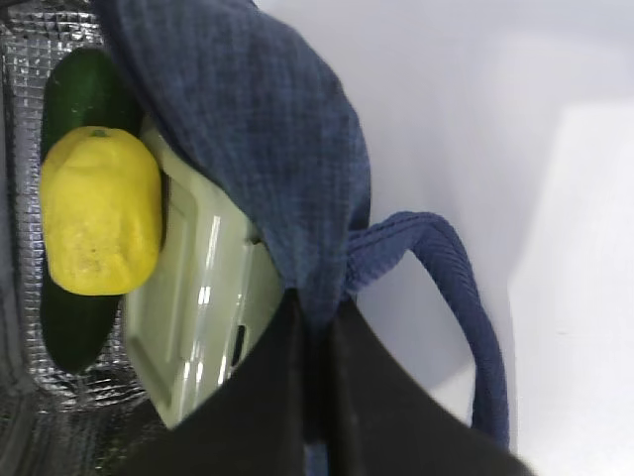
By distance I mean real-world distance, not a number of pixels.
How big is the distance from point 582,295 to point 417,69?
0.101 m

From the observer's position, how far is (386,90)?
20.1 centimetres

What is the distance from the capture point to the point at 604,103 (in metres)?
0.149

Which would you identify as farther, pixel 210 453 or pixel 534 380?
pixel 534 380

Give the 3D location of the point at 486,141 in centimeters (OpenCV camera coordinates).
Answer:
(6.0, -2.8, 17.6)

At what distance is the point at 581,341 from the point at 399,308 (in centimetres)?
7.1

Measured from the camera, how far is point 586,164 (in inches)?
6.08

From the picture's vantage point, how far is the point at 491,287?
18.0 centimetres

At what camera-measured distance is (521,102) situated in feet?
0.544

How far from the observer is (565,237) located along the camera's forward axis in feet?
0.529

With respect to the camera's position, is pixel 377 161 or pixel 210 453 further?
pixel 377 161

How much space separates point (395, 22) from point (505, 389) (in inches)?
5.81

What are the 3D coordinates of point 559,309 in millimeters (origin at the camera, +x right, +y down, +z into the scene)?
(81, 30, 165)

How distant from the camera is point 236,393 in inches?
3.02

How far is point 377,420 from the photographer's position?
0.227 ft

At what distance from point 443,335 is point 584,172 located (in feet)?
0.271

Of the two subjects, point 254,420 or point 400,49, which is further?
point 400,49

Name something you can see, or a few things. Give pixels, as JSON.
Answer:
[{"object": "lemon", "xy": [99, 213]}, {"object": "lunch box", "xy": [203, 297]}, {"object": "cucumber", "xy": [77, 84]}]
